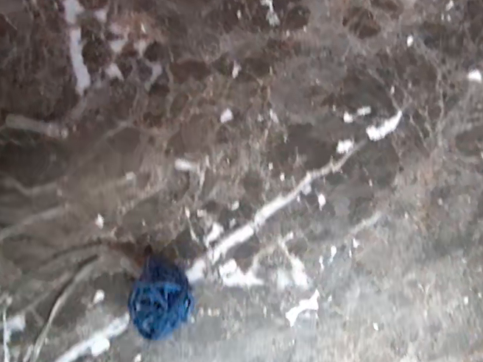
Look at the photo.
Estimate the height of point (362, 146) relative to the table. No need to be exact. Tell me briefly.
Its height is 0 cm.

